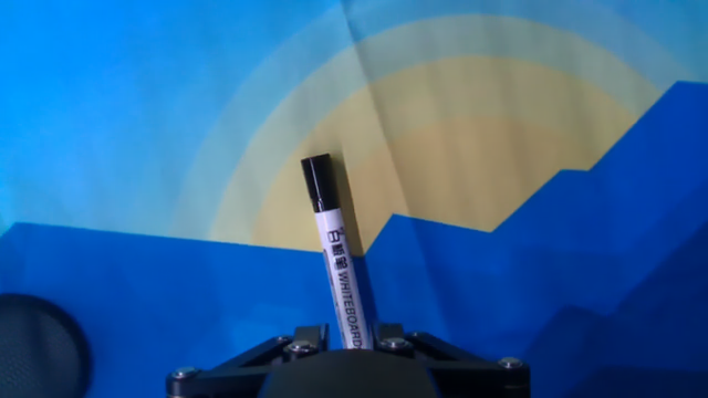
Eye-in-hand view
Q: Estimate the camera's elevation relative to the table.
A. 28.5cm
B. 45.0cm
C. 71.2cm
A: A. 28.5cm
